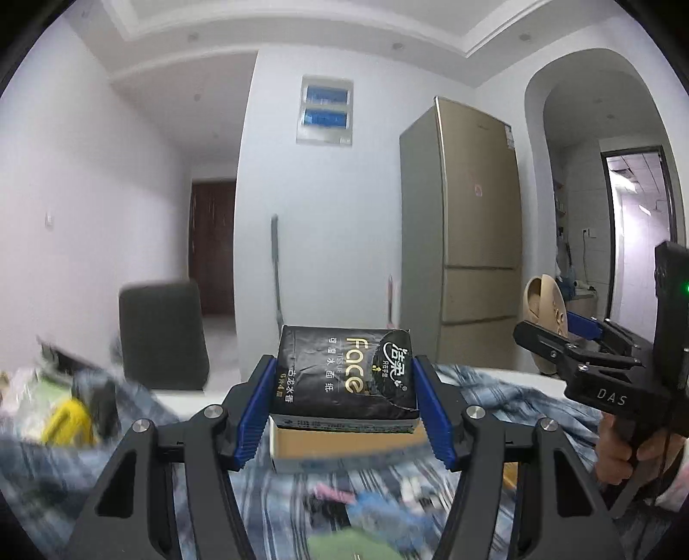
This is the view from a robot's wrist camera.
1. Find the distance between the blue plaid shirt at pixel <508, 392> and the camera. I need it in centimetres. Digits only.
37.0
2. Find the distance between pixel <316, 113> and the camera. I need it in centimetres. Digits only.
131.4
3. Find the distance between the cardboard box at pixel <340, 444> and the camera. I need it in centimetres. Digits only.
33.1
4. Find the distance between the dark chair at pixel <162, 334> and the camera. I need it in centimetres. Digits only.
84.6
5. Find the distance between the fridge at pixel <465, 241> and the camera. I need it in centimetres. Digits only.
107.0
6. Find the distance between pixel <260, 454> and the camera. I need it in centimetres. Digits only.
29.7
